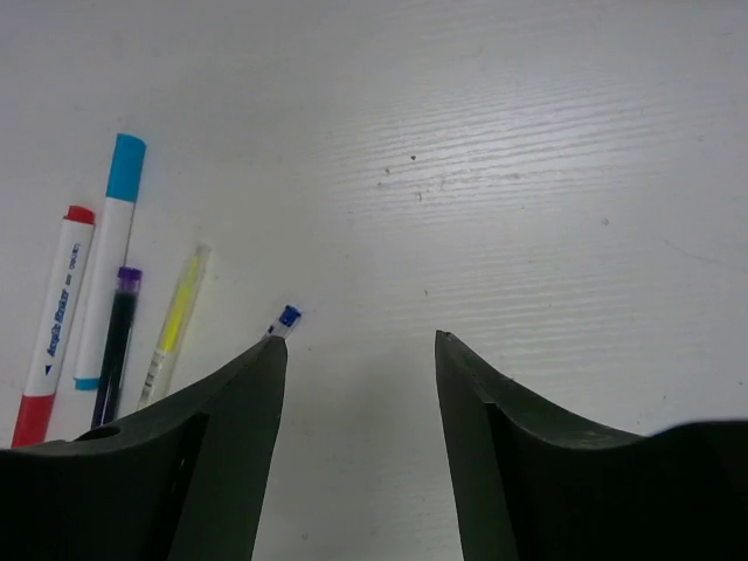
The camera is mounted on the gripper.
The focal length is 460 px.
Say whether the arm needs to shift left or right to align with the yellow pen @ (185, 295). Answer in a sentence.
In the photo, the yellow pen @ (185, 295) is found to the left of the gripper.

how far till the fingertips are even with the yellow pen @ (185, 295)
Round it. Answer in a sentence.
Only counting the approach direction, the yellow pen @ (185, 295) is forward of the fingertip plane by 2 inches.

